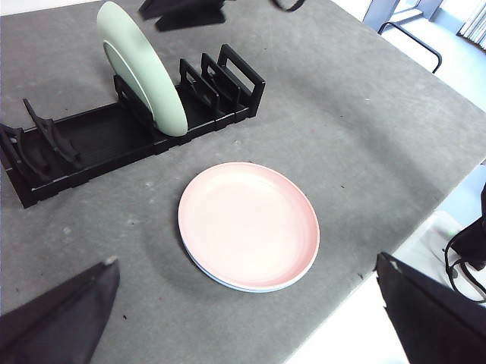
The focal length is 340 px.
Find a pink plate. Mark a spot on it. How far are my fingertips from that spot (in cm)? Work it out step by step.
Where the fingertips would meet: at (251, 265), depth ≈ 12.3 cm
Pink plate: at (247, 223), depth ≈ 50.7 cm
Forward = object depth - fingertip depth = 50.7 - 12.3 = 38.4 cm
Right of the fingertips ≈ -0.2 cm
Down from the fingertips ≈ 3.1 cm
Distance = sqrt(forward^2 + right^2 + down^2) = sqrt(38.4^2 + (-0.2)^2 + 3.1^2) = 38.5 cm
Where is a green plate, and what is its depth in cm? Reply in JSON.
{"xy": [140, 68], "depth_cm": 41.2}
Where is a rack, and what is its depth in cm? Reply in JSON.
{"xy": [76, 140], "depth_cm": 52.5}
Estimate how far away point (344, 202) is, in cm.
58.0
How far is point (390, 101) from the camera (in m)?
0.789
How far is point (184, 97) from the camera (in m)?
0.635
